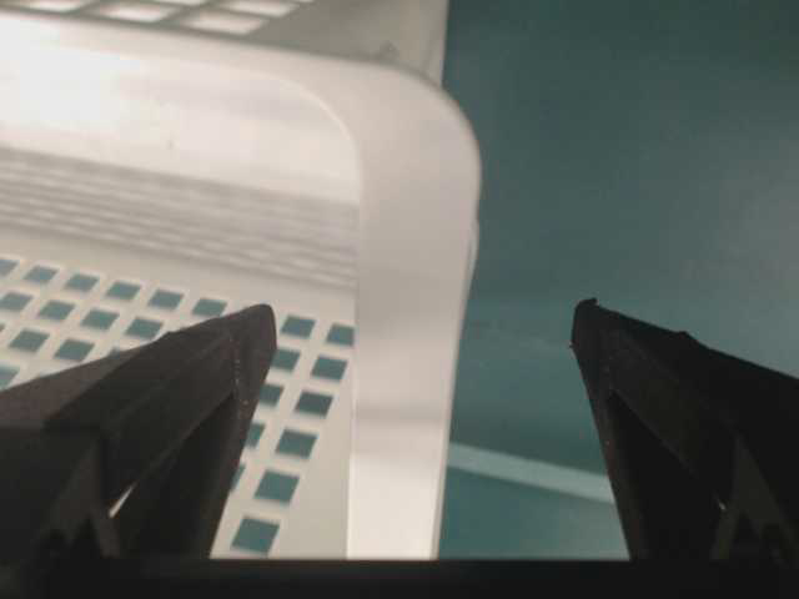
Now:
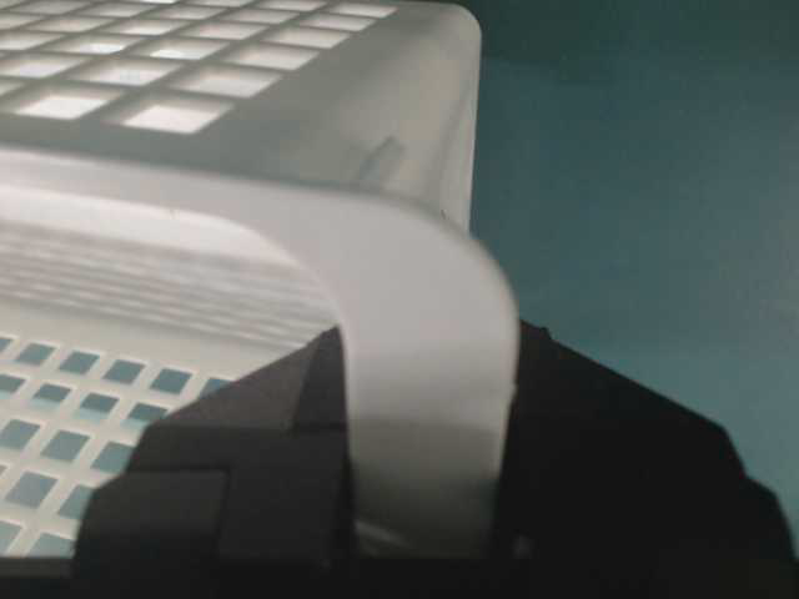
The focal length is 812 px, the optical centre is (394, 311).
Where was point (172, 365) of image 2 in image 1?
[166, 285]
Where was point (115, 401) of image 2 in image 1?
[116, 315]
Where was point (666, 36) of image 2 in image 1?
out of view
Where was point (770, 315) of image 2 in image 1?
[708, 240]
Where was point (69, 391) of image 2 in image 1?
[73, 307]
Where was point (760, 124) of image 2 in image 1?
[698, 63]
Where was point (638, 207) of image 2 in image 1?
[591, 140]
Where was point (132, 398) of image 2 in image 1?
[132, 313]
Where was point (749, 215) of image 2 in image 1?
[689, 147]
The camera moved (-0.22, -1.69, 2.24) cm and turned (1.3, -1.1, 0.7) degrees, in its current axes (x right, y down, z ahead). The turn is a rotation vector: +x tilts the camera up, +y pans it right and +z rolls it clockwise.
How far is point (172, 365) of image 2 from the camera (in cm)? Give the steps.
Same point in image 1: (166, 285)
Lens distortion: small
Corrected for the turn = (166, 285) rotated by (-1.3, 1.1, -0.7) degrees = (183, 306)
Parallax in y = 306 - 365 = -59 px
Pixels from centre = 306 - 311 = -5 px
Depth = (focal length × move down - pixels from centre × move ahead) / parallax = (812 × (-1.69) - (-5) × 2.24) / (-59) = (-1372.28 - (-11.2)) / (-59) = -1361.08 / (-59) = 23.1 cm
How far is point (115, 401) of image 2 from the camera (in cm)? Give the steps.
Same point in image 1: (116, 315)
Lens distortion: small
Corrected for the turn = (116, 315) rotated by (-1.3, 1.1, -0.7) degrees = (133, 337)
Parallax in y = 337 - 401 = -64 px
Pixels from centre = 337 - 311 = 26 px
Depth = (focal length × move down - pixels from centre × move ahead) / parallax = (812 × (-1.69) - 26 × 2.24) / (-64) = (-1372.28 - 58.24) / (-64) = -1430.52 / (-64) = 22.4 cm
